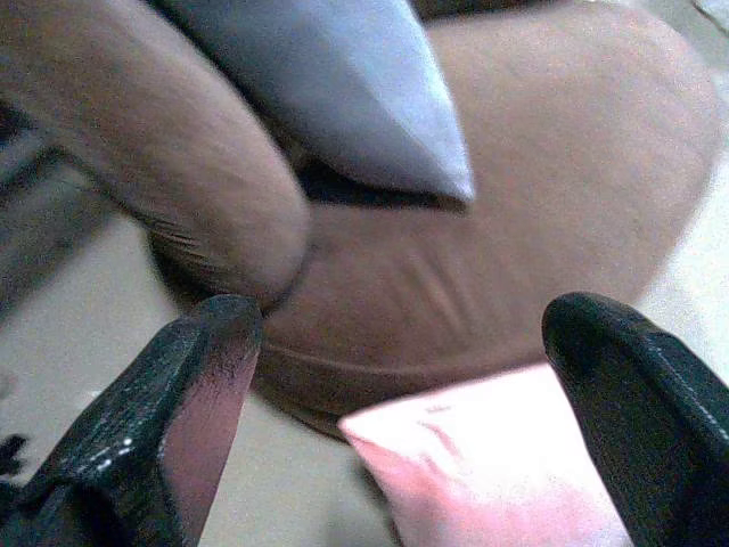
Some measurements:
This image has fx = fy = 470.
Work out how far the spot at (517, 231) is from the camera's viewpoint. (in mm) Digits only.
450

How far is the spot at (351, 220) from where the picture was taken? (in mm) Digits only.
496

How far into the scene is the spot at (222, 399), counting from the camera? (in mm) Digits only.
82

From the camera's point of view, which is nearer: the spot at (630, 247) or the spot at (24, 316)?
spot at (630, 247)

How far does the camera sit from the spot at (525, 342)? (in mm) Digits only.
425

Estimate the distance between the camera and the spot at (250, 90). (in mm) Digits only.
409

